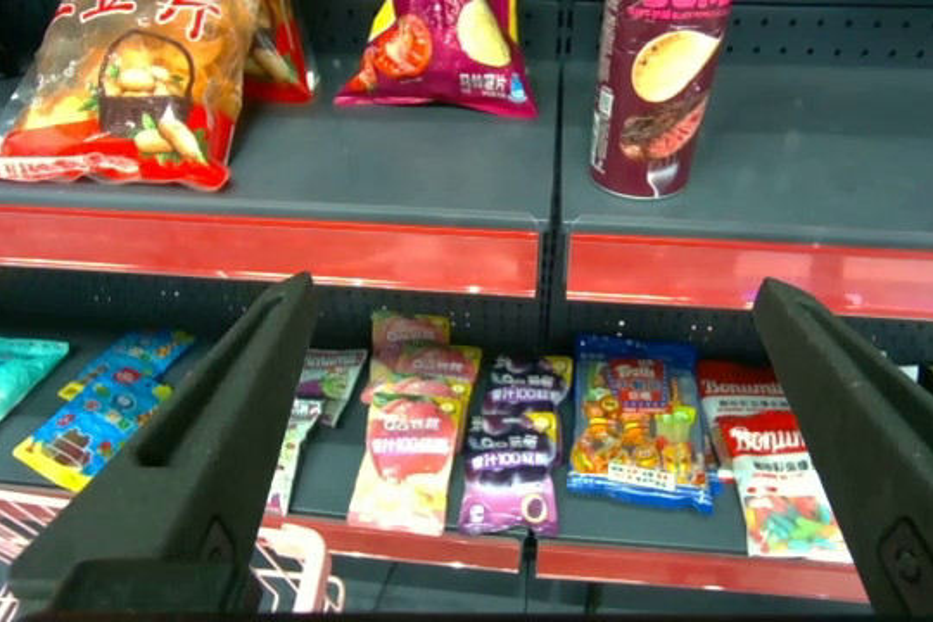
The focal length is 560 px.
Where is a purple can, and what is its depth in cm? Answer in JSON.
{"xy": [653, 95], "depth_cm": 31.5}
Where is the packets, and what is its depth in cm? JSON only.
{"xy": [498, 451], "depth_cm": 67.2}
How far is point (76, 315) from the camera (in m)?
0.845
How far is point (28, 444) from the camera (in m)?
0.705
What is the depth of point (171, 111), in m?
0.366
